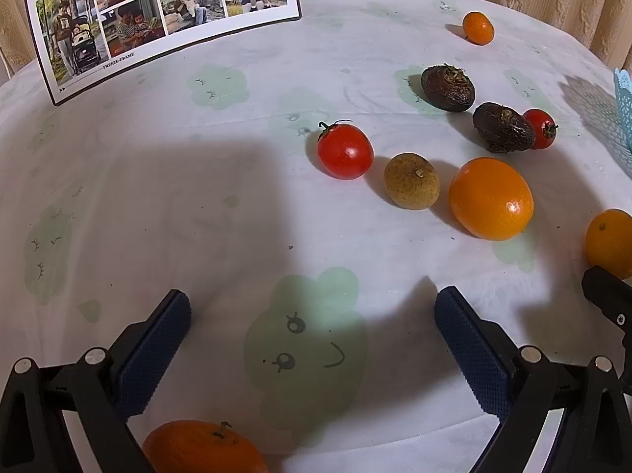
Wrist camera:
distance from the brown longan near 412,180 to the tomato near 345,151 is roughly three centimetres
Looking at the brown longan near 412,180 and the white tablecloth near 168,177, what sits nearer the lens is the brown longan.
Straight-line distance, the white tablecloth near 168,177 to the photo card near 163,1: twenty-one centimetres.
